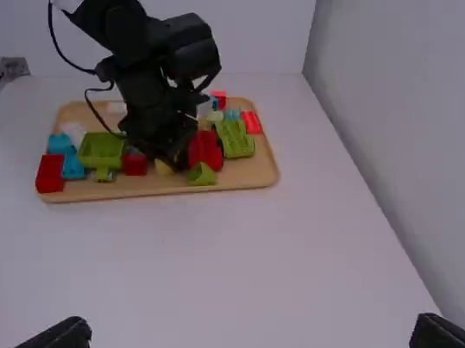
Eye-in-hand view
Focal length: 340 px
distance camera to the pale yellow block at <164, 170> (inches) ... 21.6
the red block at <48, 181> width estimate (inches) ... 1.3
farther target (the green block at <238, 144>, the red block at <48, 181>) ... green block
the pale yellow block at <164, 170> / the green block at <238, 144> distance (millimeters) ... 136
